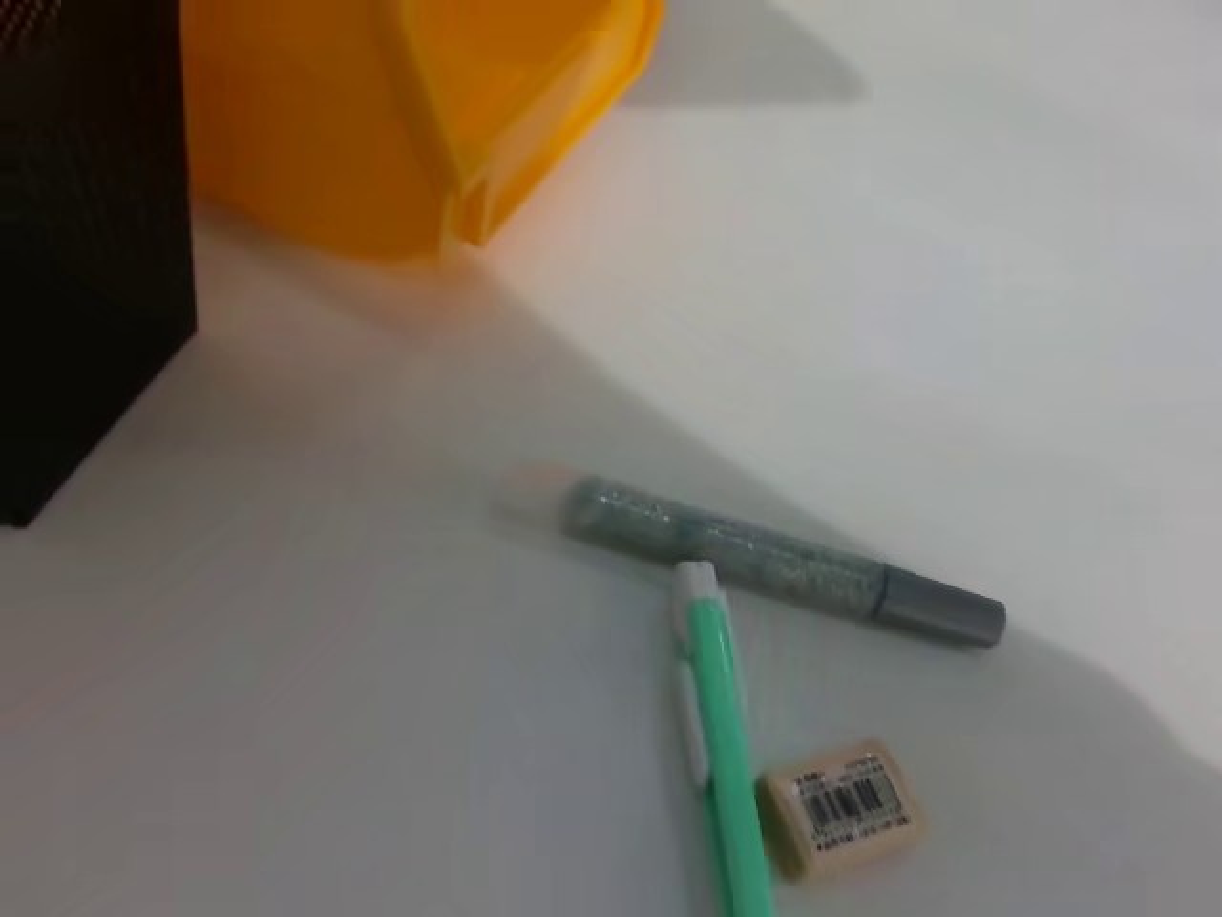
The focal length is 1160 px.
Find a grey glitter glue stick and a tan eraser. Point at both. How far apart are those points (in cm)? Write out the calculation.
Grey glitter glue stick: at (600, 511), depth ~ 29.0 cm
Tan eraser: at (842, 810), depth ~ 25.7 cm
Difference across the image ~ 8.4 cm
Depth difference = 29.0 - 25.7 = 3.3 cm
Total distance = sqrt(difference across the image**2 + depth difference**2) = sqrt(8.4**2 + 3.3**2) = 9.0 cm
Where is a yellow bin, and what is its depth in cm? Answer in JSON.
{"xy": [375, 128], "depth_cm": 27.2}
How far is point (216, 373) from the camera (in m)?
0.29
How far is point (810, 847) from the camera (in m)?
0.25
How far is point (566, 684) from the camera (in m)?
0.27
